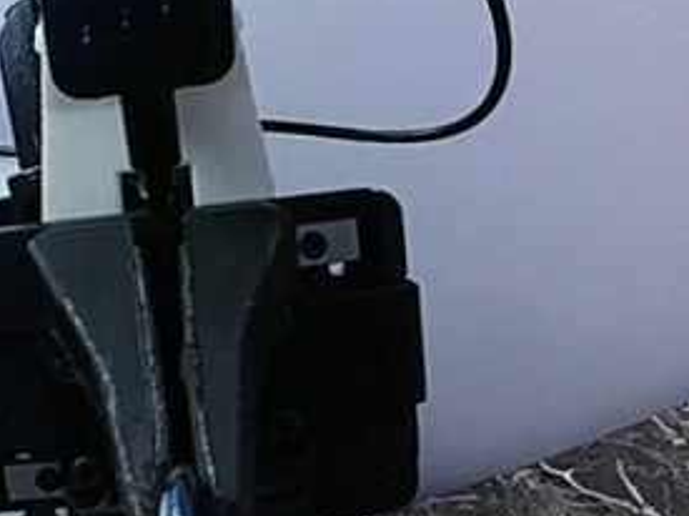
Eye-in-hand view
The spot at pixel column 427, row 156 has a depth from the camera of 28.9in.
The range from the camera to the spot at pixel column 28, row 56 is 9.6in.
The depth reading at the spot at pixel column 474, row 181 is 29.3in.
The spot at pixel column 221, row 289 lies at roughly 5.2in from the camera.
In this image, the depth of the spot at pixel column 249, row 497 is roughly 3.9in.
